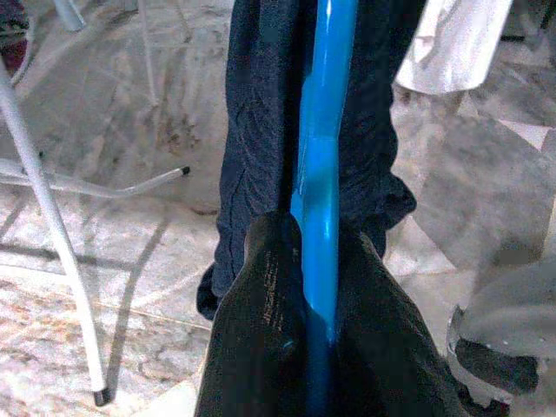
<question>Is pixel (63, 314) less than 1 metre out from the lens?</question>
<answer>yes</answer>
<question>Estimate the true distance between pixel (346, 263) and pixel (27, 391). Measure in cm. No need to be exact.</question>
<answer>Estimated: 94 centimetres.</answer>
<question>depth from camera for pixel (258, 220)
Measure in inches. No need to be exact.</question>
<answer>Estimated at 3 inches.</answer>
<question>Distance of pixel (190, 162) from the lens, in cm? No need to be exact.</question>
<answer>About 105 centimetres from the camera.</answer>
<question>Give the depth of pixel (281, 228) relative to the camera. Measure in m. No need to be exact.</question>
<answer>Depth: 0.08 metres.</answer>
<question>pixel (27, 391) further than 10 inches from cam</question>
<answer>yes</answer>
